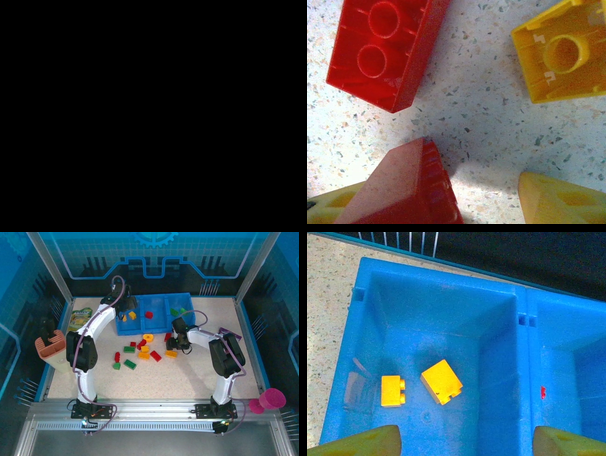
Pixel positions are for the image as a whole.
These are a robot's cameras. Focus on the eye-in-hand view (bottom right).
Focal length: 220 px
Q1. The blue tray at (x=525, y=352) closer than 9 centimeters to the fingertips? True or false?
A1. False.

